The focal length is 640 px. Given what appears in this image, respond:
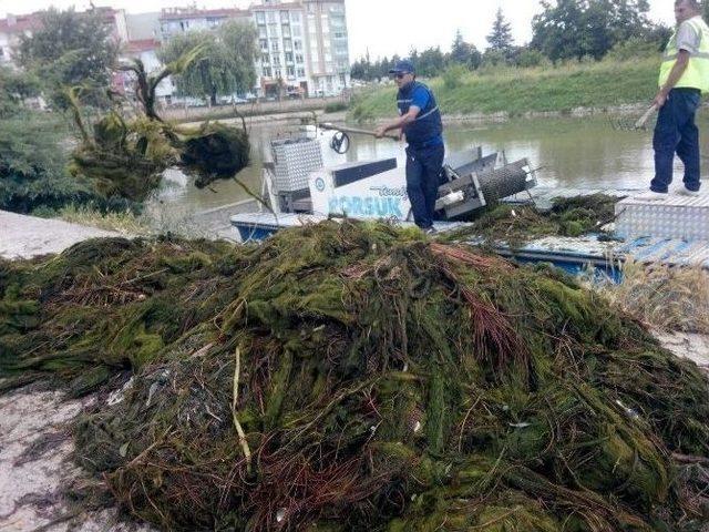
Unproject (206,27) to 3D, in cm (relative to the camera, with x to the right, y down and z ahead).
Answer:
(-1621, -2617, 7006)

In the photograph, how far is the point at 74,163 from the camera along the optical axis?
186 inches

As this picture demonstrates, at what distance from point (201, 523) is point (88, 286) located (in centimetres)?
303

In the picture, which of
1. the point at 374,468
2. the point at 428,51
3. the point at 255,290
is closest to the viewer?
the point at 374,468

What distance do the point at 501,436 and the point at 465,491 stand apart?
0.40 m

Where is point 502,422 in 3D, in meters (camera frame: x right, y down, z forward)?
(0.68, 0.72, 2.94)

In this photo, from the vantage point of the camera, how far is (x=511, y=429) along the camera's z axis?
2887 millimetres

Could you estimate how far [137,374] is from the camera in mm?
3871

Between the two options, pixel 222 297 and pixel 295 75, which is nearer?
pixel 222 297

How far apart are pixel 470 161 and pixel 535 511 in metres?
6.43

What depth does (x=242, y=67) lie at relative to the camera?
133 ft

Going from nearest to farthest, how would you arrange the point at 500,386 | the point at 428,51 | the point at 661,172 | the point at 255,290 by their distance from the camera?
1. the point at 500,386
2. the point at 255,290
3. the point at 661,172
4. the point at 428,51

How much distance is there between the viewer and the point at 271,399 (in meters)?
3.15

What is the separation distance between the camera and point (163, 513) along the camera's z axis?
2.81 m

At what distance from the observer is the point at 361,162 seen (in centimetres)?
888

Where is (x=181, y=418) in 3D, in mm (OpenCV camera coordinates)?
(-855, 751, 3152)

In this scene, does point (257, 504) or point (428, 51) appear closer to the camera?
point (257, 504)

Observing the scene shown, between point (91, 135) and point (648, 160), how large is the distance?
13.2 metres

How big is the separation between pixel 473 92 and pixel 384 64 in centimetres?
4281

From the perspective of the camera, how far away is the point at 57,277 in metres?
5.42

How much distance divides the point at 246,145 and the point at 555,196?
11.5 ft

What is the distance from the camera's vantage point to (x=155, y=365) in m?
3.66
